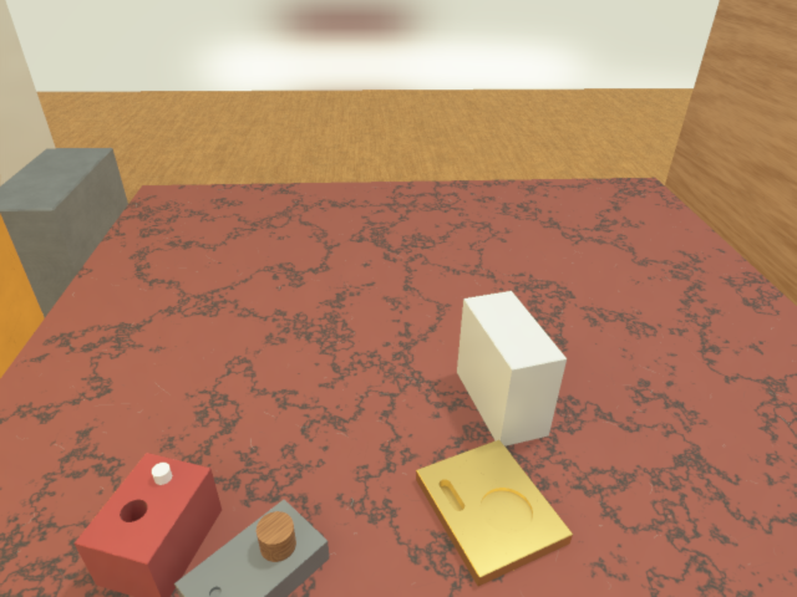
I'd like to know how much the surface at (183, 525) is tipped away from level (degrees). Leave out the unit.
90
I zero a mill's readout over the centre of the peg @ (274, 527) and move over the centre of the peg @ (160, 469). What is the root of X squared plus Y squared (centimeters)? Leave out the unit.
8.8
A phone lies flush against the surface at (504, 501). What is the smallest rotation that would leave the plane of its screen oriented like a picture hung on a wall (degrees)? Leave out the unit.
90
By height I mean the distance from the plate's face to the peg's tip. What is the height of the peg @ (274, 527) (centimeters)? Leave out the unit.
2.0
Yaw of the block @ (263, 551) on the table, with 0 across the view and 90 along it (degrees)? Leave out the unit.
47
